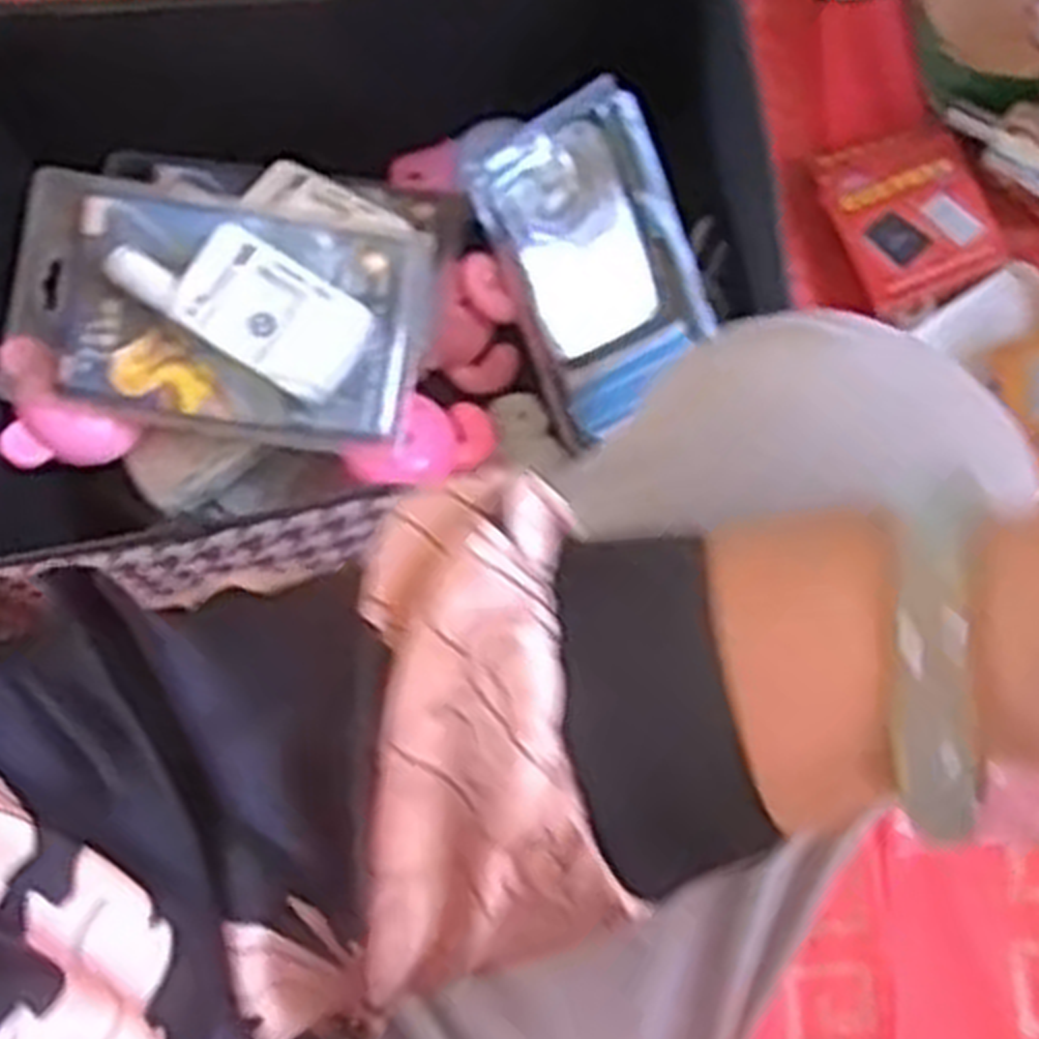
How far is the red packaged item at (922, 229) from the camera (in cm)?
83.3
